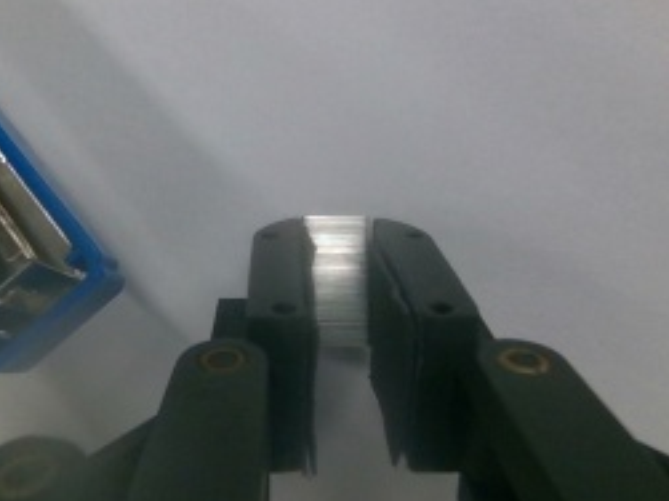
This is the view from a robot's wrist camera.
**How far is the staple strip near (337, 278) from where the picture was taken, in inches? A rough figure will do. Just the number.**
4

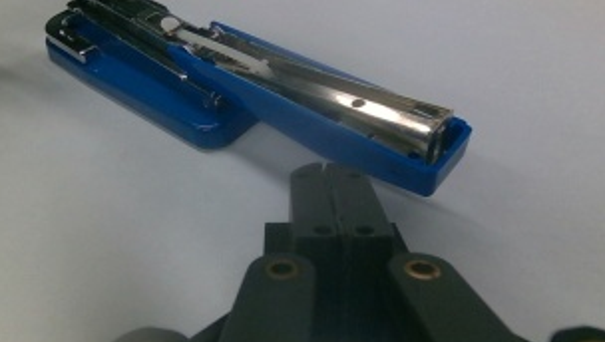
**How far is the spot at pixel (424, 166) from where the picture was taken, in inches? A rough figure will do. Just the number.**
5

